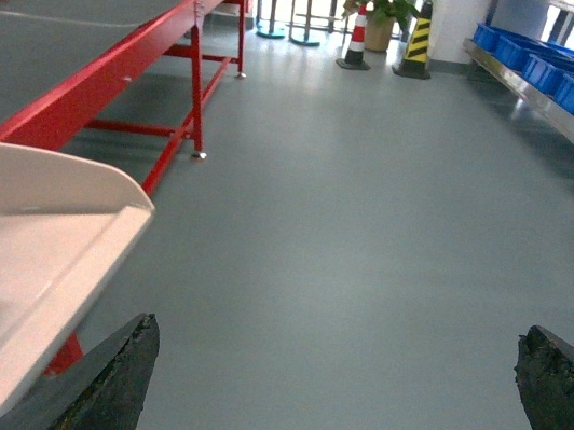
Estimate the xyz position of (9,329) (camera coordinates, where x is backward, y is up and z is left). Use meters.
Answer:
(-0.229, -0.061, 0.148)

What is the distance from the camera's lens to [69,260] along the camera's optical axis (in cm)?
27.1

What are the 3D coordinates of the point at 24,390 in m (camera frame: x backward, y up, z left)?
(-0.202, -0.083, 0.124)

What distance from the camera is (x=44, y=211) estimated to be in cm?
30.3

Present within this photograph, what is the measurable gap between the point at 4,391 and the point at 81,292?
0.062 m

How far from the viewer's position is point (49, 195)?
0.302 metres

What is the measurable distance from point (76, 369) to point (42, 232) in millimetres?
244

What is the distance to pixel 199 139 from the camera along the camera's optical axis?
7.753 ft

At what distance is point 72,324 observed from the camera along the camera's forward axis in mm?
240

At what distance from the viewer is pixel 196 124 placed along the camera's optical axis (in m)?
2.323

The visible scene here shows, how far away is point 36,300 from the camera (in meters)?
0.246

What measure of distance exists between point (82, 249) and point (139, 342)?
21.2 cm

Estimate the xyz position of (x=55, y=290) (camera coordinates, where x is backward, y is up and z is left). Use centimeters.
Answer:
(-24.3, -4.3, 13.0)

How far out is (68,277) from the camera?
25.1 centimetres

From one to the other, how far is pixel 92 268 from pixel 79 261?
0.013 metres

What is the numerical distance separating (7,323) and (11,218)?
9.6cm

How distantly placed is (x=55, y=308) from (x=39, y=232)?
0.080 m

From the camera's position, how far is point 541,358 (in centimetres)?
9.3
